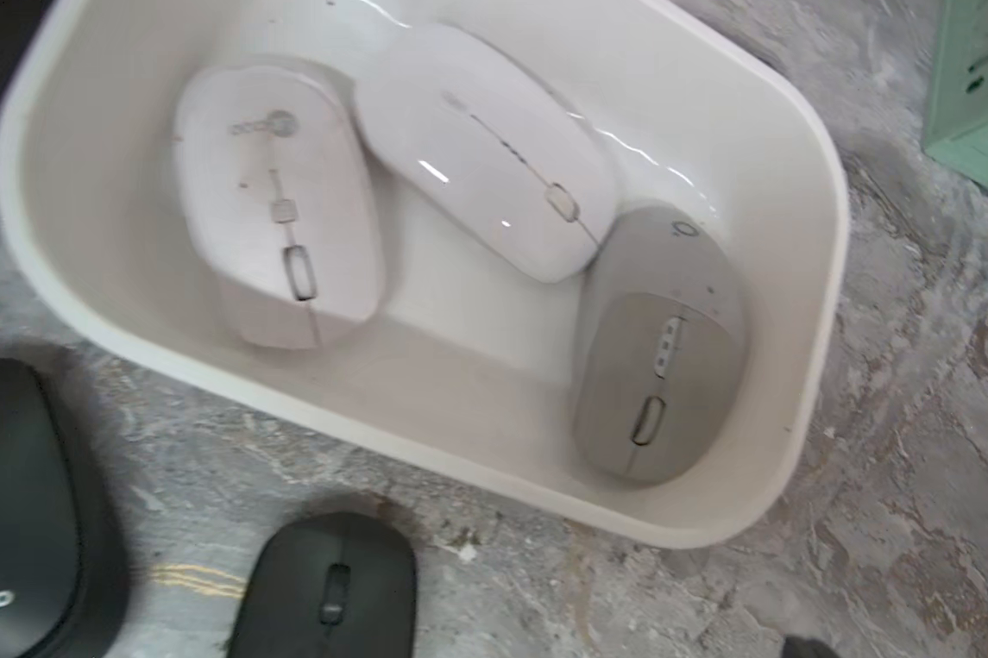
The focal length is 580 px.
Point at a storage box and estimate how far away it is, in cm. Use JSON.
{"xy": [803, 332], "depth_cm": 22.1}
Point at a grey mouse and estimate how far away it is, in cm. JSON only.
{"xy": [652, 358], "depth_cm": 22.4}
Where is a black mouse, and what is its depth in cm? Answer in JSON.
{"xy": [329, 591], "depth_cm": 19.1}
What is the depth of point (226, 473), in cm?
20.7
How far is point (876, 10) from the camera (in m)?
0.33
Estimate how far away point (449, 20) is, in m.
0.24
